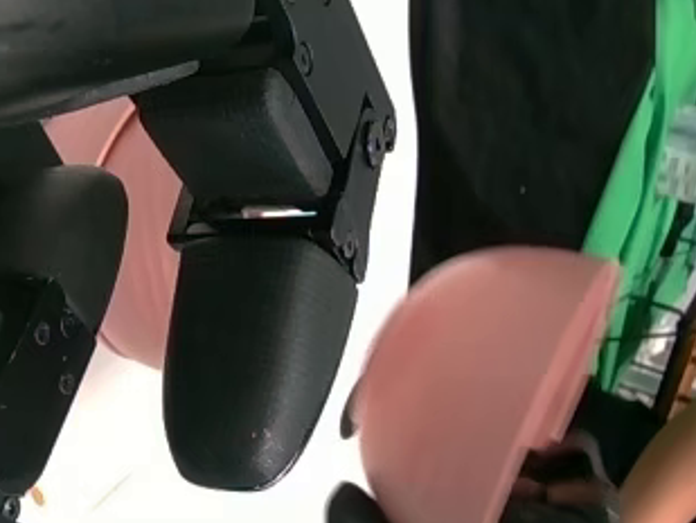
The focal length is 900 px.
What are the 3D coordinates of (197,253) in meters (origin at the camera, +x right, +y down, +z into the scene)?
(-0.022, -0.001, 0.126)

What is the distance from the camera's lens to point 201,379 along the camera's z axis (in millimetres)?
120

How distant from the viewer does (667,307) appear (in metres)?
1.403

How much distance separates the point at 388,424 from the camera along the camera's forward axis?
282 millimetres

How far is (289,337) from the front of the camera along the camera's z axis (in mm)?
119

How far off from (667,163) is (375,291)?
21.12 inches

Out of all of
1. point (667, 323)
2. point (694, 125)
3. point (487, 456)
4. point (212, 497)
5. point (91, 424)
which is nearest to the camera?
point (487, 456)

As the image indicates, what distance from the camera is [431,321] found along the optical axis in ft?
0.977

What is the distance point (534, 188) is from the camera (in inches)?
40.58

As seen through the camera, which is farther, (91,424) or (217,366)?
(91,424)

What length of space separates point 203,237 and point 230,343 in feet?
0.055

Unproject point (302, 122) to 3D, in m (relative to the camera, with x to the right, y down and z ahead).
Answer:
(-0.006, -0.018, 0.118)

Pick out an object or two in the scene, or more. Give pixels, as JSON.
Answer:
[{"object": "held bowl", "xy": [474, 404]}]

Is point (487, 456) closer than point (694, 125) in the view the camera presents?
Yes

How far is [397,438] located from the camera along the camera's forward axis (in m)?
0.280

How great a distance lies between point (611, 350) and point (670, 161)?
0.895 ft

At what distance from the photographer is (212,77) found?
0.368 feet

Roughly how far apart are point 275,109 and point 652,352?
1.469m
